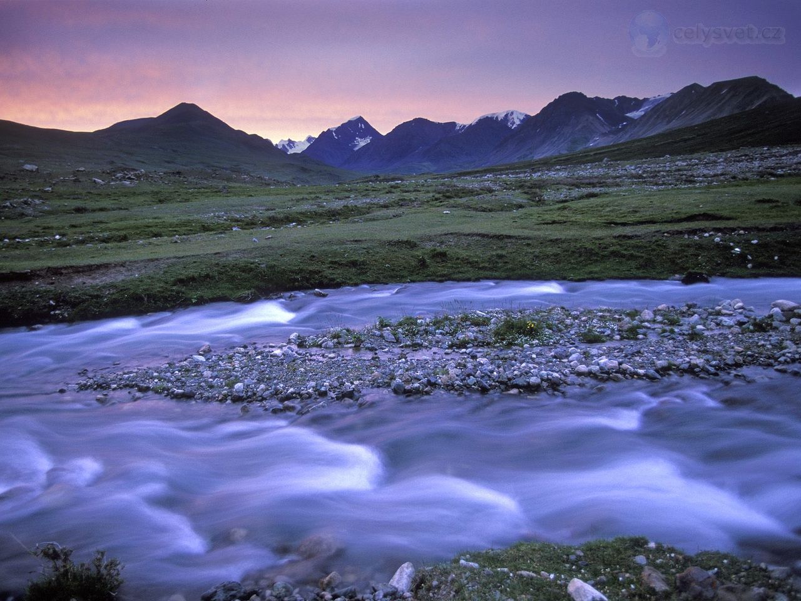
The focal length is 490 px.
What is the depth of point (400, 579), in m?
5.832
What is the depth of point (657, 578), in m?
5.133
